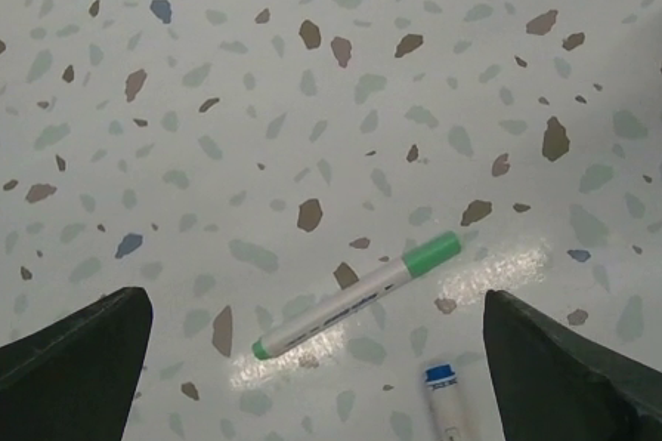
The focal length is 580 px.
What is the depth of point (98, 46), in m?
0.375
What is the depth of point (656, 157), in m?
0.301
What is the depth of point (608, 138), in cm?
30.8
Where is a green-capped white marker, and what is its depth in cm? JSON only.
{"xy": [441, 249], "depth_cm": 30.2}
